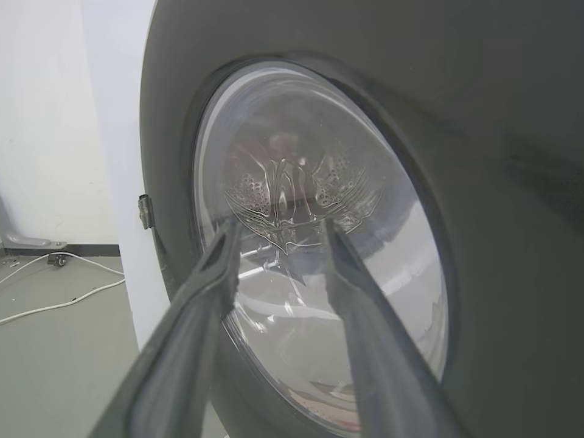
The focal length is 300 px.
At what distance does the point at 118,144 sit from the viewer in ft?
1.29

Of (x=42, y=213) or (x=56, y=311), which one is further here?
(x=42, y=213)

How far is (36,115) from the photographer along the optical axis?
88.5 centimetres

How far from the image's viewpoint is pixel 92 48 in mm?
346

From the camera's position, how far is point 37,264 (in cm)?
104.5

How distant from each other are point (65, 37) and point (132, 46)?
0.71 m

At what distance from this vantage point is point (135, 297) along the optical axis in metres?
0.50

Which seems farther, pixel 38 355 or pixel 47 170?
pixel 47 170

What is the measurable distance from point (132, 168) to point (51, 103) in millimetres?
753

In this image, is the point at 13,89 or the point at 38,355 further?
the point at 13,89

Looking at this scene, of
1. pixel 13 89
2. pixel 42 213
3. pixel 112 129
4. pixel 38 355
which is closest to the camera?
pixel 112 129

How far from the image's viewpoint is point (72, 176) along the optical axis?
0.98 m

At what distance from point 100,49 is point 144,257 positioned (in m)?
0.29

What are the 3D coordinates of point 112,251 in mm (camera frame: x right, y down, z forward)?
(-677, 123, 1112)

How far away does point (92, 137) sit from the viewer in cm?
92.6

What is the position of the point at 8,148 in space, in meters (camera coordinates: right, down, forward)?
(-0.918, -0.229, 0.916)

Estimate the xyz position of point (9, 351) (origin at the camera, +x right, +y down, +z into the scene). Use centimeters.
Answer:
(-70.7, 33.4, 71.4)

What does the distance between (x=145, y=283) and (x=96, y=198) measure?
0.71 meters

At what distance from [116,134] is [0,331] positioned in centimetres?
78.6

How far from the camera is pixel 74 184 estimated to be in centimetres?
99.0

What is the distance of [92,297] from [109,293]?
0.158ft

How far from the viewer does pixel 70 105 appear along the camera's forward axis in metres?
0.88

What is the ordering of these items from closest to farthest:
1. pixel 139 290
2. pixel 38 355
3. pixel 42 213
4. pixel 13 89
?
1. pixel 139 290
2. pixel 38 355
3. pixel 13 89
4. pixel 42 213
